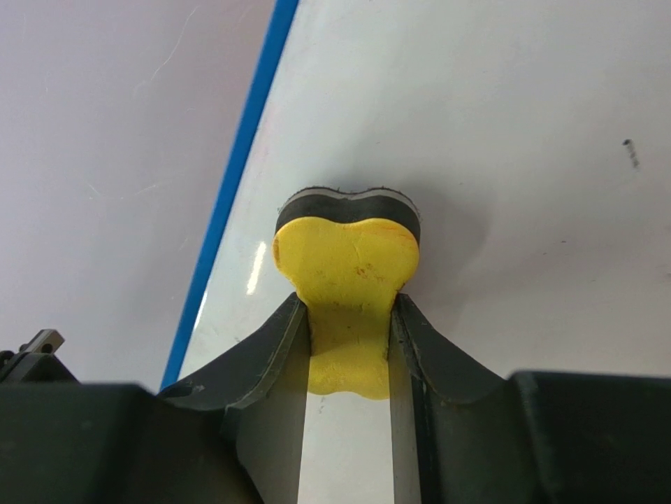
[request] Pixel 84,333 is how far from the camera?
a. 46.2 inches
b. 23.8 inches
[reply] b
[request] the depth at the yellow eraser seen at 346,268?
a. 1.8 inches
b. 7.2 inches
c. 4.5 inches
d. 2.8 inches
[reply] c
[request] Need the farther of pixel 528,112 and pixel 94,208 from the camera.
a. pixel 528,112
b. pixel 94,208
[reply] b
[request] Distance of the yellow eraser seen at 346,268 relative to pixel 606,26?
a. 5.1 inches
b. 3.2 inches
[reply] a
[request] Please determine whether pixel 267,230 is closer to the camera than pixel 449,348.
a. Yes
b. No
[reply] b
